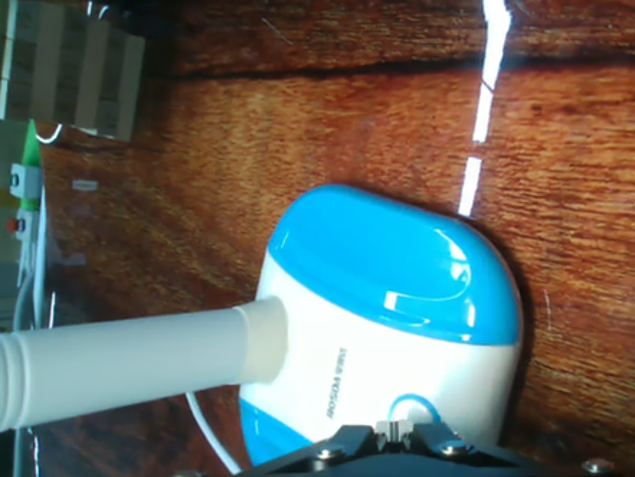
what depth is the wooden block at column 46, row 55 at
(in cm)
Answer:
About 42.8 cm
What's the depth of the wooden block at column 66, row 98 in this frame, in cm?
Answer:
About 44.4 cm
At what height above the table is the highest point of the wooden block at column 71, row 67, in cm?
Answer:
About 5.5 cm
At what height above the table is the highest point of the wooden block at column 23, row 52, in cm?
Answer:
About 8.7 cm
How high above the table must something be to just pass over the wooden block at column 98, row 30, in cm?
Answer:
About 4.1 cm
